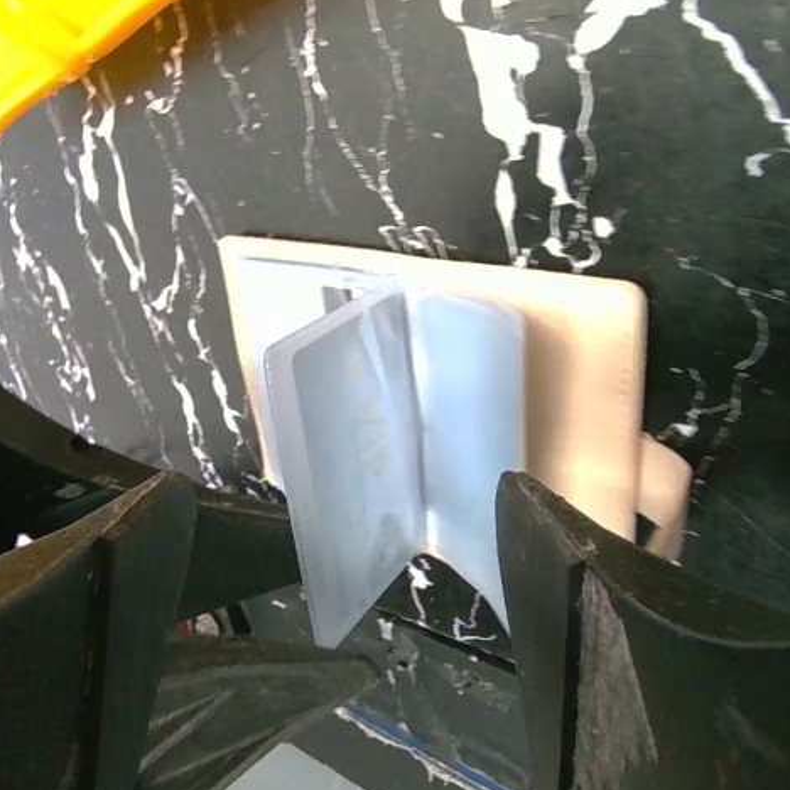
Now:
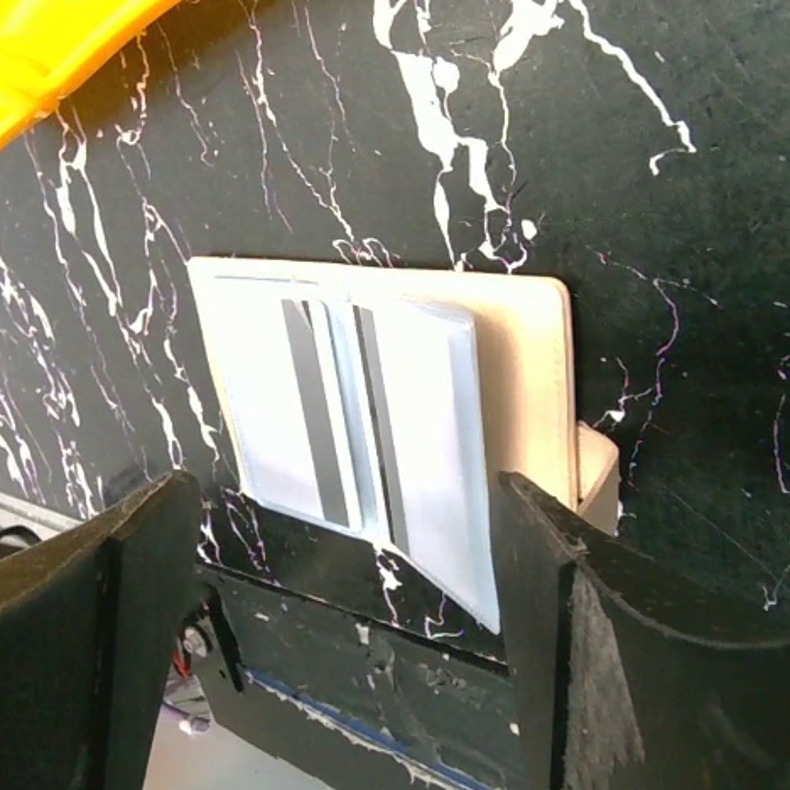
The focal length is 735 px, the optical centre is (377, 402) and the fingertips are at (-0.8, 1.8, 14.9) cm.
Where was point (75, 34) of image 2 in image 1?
out of view
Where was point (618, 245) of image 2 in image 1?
[705, 250]
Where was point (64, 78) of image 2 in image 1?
[97, 40]
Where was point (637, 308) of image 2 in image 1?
[719, 318]
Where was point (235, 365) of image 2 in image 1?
[266, 350]
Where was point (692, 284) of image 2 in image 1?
[786, 296]
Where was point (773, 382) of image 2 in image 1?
out of view
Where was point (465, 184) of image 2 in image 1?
[533, 175]
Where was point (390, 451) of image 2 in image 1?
[429, 449]
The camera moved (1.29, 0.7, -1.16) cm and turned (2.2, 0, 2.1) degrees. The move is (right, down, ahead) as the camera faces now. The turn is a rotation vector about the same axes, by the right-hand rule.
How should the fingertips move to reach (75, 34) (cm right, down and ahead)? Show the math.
In image 1: out of view, so can't triangulate
Depth ≈ 21.8 cm
Right of the camera ≈ -9.1 cm
Down from the camera ≈ -11.1 cm
Offset = (right, down, depth) - fingertips = (-9.1, -11.1, 21.8) - (-0.8, 1.8, 14.9) = (-8.3, -12.9, 6.9) cm
Between the fingers? no
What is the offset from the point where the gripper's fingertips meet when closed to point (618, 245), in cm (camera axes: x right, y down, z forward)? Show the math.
In image 1: (705, 250)
Lens distortion: small
Corrected for the turn = (705, 250) rotated by (-2.2, 0, -2.1) degrees = (697, 267)
Shift in x = 697 - 618 = 79 px
Pixels from centre = 697 - 377 = 320 px
Depth = (focal length · move right - pixels from centre · move ahead) / shift = (735 · 1.29 - 320 · (-1.16)) / 79 = (948.15 - (-371.2)) / 79 = 1319.35 / 79 = 16.7 cm
Right of the camera = (x - centre x) · depth / focal length = (618 - 377) · 16.7 / 735 = 5.5 cm
Down from the camera = (y - centre y) · depth / focal length = (245 - 402) · 16.7 / 735 = -3.6 cm
Offset = (right, down, depth) - fingertips = (5.5, -3.6, 16.7) - (-0.8, 1.8, 14.9) = (6.3, -5.4, 1.8) cm
Between the fingers? no
